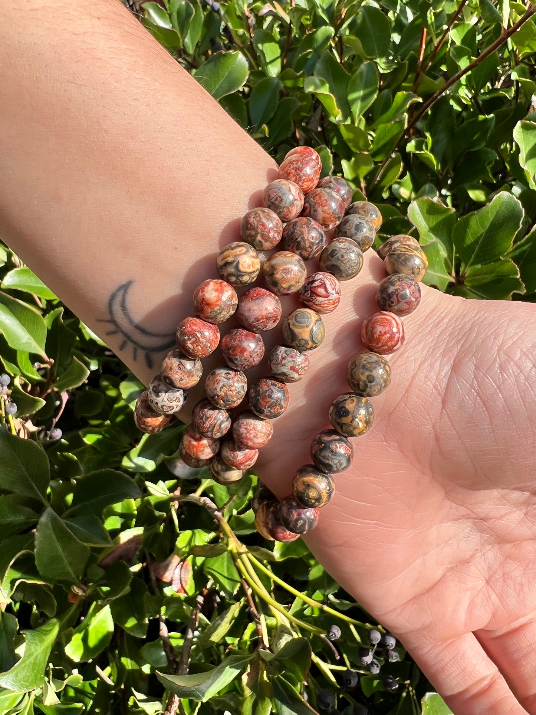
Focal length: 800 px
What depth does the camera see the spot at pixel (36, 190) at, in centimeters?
18.1cm
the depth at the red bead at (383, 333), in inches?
7.1in
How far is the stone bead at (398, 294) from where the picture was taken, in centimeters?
18.2cm
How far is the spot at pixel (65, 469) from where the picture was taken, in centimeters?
21.8cm
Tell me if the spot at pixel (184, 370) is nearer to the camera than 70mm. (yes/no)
No
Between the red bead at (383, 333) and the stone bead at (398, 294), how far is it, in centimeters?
1.0cm
